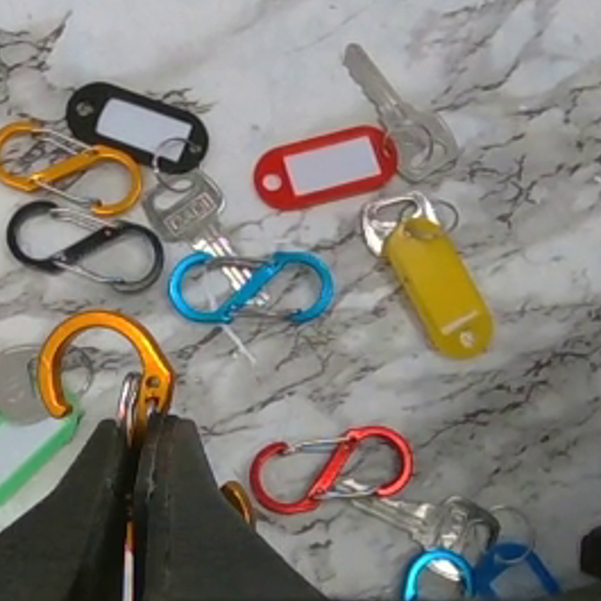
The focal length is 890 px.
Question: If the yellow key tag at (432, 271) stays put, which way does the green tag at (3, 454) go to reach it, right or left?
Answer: Right.

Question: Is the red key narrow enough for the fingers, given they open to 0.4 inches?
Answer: No.

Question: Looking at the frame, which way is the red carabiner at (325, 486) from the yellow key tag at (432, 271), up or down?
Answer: Down.

